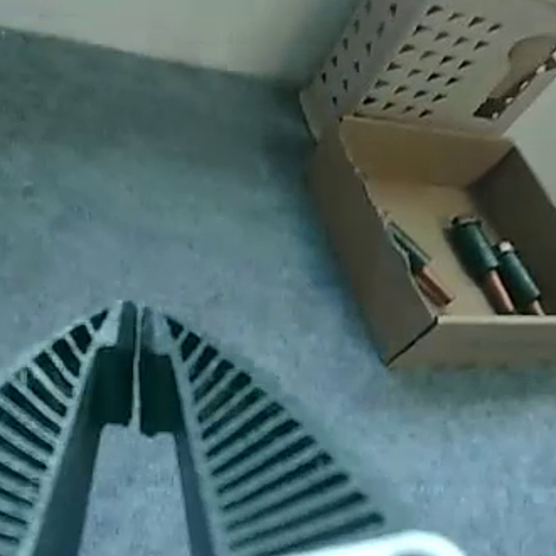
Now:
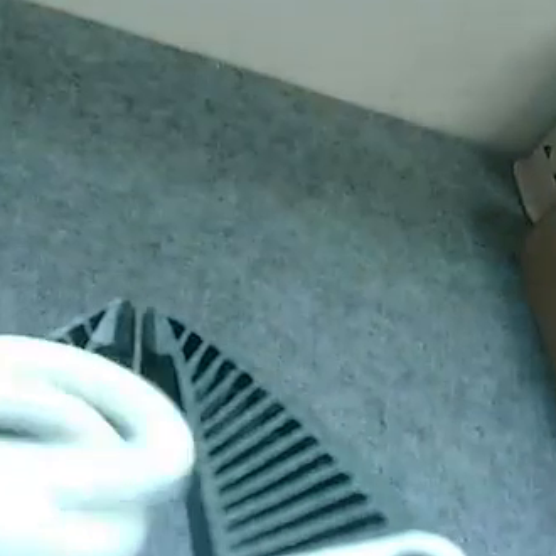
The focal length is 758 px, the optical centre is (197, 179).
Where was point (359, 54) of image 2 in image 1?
[142, 7]
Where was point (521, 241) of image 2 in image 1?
[309, 163]
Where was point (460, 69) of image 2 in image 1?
[238, 12]
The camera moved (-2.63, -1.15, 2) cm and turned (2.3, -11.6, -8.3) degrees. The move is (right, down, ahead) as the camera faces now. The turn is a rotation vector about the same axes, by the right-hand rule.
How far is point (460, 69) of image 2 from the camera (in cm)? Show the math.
Match in image 1: (238, 12)
Lens distortion: small
Corrected for the turn = (238, 12) rotated by (-2.3, 11.6, 8.3) degrees = (417, 58)
Parallax in x = 417 - 460 = -43 px
Pixels from centre = 417 - 197 = 220 px
Depth = (focal length * move right - pixels from centre * move ahead) / parallax = (758 * (-2.63) - 220 * 2) / (-43) = (-1993.54 - 440) / (-43) = -2433.54 / (-43) = 56.6 cm
